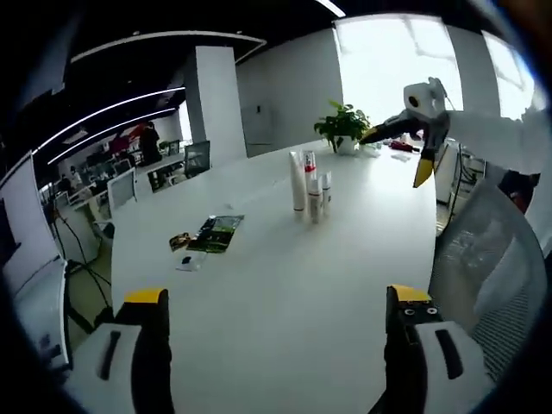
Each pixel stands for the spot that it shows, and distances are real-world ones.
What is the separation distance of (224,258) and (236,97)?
3.11 m

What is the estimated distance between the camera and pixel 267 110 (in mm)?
3191

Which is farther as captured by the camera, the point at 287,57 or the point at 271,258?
the point at 287,57

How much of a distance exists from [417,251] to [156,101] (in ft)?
22.54

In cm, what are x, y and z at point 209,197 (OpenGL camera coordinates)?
(-28.4, 4.3, -70.3)

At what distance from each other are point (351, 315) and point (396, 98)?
2647 millimetres

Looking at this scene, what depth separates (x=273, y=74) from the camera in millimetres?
2752

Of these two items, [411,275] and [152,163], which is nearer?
[411,275]

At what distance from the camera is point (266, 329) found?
0.735 ft

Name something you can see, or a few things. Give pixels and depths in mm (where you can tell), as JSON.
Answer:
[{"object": "small sachet", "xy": [179, 241], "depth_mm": 440}, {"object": "potted plant", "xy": [344, 125], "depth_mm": 1006}, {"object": "white table", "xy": [285, 276], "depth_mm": 316}, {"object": "mesh chair", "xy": [483, 259]}, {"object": "green packet", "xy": [216, 234], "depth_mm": 458}, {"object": "tall white tube", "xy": [296, 179], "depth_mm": 424}]

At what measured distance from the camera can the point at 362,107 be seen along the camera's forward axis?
2.14 meters

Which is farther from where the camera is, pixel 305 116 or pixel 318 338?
pixel 305 116

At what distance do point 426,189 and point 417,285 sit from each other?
512mm

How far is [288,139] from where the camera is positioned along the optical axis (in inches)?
124.24

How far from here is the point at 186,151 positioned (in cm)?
211.1

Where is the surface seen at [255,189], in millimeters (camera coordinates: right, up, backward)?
(-91, 72, -709)

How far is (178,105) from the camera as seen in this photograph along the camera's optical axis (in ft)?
15.75

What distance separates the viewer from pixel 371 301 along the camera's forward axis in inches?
9.30
